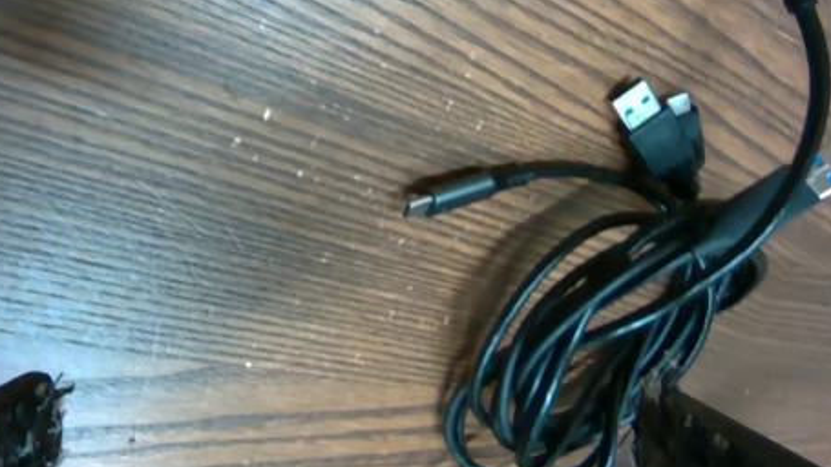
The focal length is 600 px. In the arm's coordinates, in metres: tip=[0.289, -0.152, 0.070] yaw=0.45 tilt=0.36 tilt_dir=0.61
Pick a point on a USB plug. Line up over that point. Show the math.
USB plug: at (660, 126)
Where the gripper would land: (250, 214)
Error right in the picture ≈ 0.137 m
Error up in the picture ≈ 0.015 m
Picture right, in the arm's axes = (cos(yaw), sin(yaw)) = (cos(0.45), sin(0.45)) = (0.900, 0.435)
Picture up, in the arm's axes = (-sin(yaw), cos(yaw)) = (-0.435, 0.900)
Move = error right × picture right + error up × picture up = 0.137 × (0.900, 0.435) + 0.015 × (-0.435, 0.900) = (0.117, 0.073) m
Target = tip + move = (0.289, -0.152) + (0.117, 0.073) = (0.406, -0.079) m
Length of the move = √(0.117² + 0.073²) = 0.138 m
Lined up already (within 0.02 m)? 0.138 ≥ 0.02, so no
